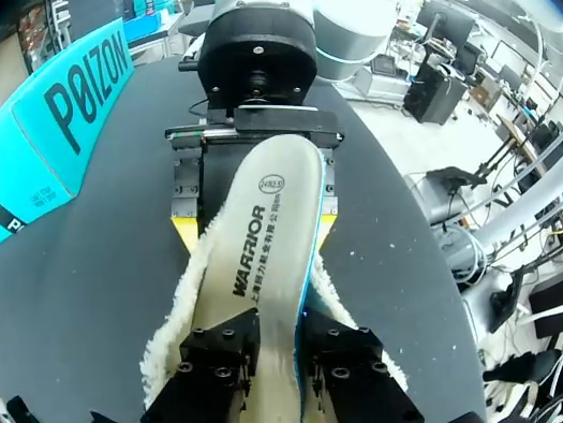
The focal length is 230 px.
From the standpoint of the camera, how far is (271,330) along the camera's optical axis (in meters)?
0.099

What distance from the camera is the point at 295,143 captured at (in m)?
0.139

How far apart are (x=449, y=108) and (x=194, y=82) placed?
2.352 metres

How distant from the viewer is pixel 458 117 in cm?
221.7

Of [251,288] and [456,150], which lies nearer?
[251,288]

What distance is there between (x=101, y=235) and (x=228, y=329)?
0.587 feet

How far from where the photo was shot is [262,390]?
8.5cm

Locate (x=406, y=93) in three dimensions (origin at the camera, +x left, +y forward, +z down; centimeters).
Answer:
(-114.1, 164.9, -110.4)

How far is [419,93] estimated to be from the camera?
5.010ft

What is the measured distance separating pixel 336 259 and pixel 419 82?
2.090 metres

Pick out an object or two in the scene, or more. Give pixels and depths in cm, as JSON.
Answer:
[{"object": "insole", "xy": [258, 278], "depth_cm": 11.5}]

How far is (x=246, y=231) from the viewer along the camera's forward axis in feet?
0.425

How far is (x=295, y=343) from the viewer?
92 mm

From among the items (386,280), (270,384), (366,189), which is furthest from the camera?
(366,189)

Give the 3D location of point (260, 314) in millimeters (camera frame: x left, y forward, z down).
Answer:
(11, 106, 51)

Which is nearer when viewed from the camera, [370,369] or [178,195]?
[370,369]

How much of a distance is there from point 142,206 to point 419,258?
0.282 metres

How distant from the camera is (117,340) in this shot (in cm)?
12.5
